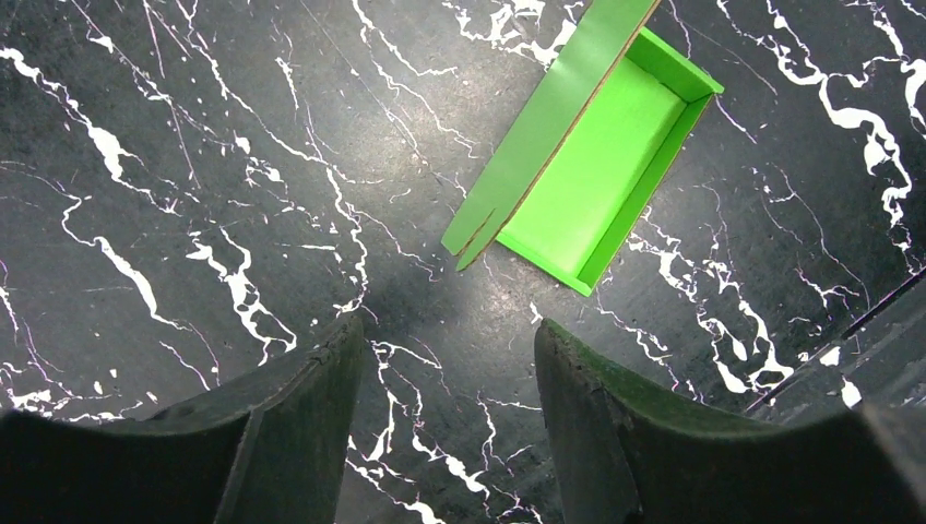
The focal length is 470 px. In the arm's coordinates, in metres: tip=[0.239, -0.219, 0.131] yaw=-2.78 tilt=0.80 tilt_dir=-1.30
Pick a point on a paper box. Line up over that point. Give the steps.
Paper box: pixel (586, 152)
Going straight down, the gripper lands at: (430, 281)
Gap right in the image: about 0.087 m
Gap up in the image: about 0.071 m
Image right, in the arm's axes = (cos(yaw), sin(yaw)) = (cos(-2.78), sin(-2.78)) = (-0.935, -0.354)
Image up, in the arm's axes = (-sin(yaw), cos(yaw)) = (0.354, -0.935)
Move = gap right * image right + gap up * image up = 0.087 * (-0.935, -0.354) + 0.071 * (0.354, -0.935) = (-0.056, -0.097) m
New position = tip + move = (0.239, -0.219) + (-0.056, -0.097) = (0.183, -0.316) m
Distance to move = sqrt((-0.056)^2 + (-0.097)^2) = 0.112 m
Lined up before moving (within 0.02 m)? 0.112 >= 0.02, so no
